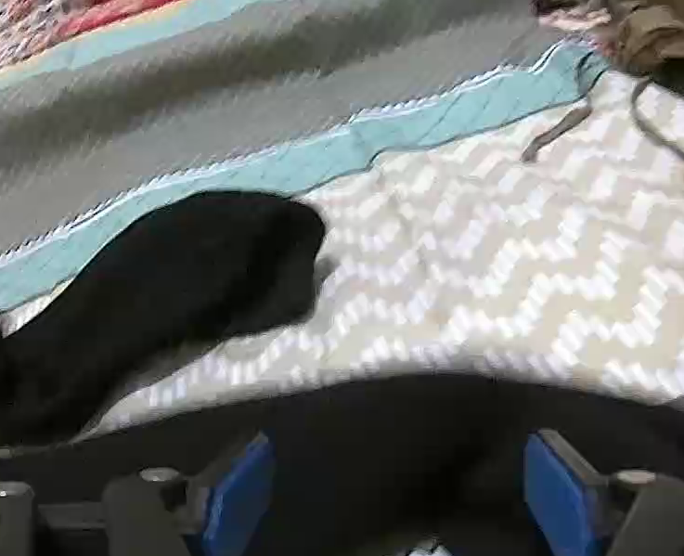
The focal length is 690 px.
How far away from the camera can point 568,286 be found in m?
0.318

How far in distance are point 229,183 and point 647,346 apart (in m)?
0.321

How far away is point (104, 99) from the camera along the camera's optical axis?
0.562m

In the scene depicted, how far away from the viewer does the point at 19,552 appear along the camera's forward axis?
2.86 inches

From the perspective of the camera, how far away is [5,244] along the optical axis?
1.805 ft

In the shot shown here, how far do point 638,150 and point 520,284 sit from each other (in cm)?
14.6

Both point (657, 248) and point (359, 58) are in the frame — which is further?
point (359, 58)

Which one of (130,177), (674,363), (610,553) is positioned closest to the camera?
(610,553)

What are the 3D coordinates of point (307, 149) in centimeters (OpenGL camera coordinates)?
(-2.6, 9.3, -50.5)

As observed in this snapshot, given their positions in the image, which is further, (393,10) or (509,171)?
(393,10)

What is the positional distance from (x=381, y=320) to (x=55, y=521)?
25.9 centimetres

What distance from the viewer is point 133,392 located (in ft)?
1.050

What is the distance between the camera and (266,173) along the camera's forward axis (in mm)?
491

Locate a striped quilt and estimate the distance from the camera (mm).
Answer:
[132, 104], 564 mm

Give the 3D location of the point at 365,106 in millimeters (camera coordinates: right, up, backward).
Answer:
(18, 139, -555)

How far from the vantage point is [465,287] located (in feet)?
1.119

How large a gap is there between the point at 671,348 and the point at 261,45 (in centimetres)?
43.2

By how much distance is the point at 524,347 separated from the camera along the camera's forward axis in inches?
11.53

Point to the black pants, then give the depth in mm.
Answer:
[187,280], 324 mm
